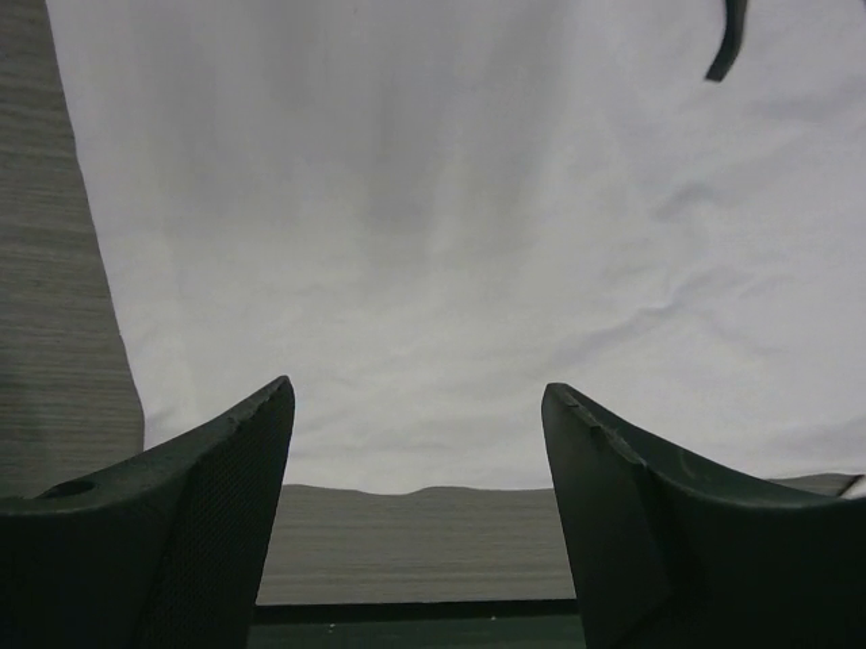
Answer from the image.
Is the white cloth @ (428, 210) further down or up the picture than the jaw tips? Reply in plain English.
In the picture, the white cloth @ (428, 210) appears further up.
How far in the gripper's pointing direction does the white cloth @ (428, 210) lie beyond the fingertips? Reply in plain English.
The fingertips would draw level with the white cloth @ (428, 210) after a forward move of 0.077 metres.
